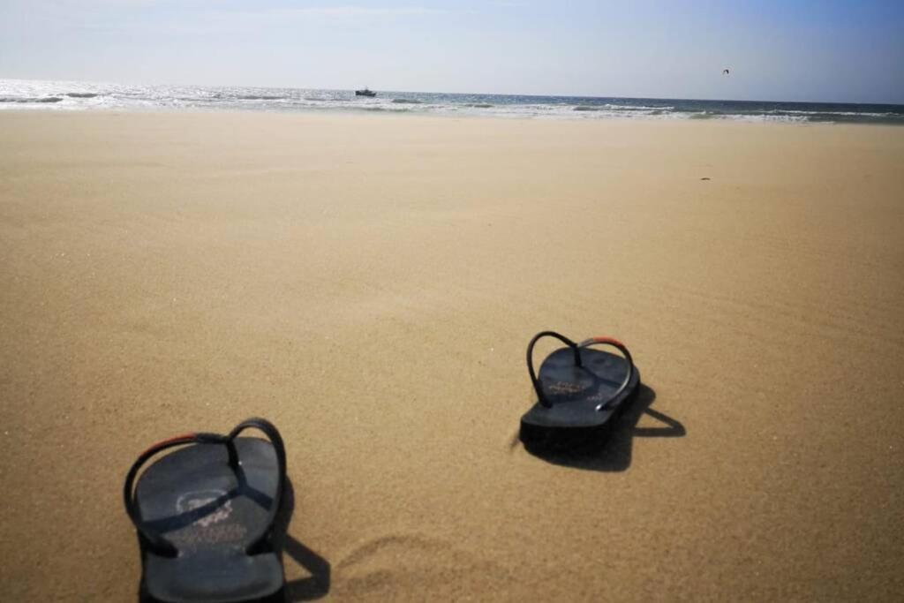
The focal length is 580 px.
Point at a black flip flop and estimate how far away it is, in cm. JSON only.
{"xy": [576, 390], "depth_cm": 57.6}
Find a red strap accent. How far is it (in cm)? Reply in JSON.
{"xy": [171, 441], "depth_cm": 42.6}
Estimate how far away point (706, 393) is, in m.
0.618
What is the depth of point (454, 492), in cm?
49.4
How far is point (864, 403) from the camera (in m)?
0.603
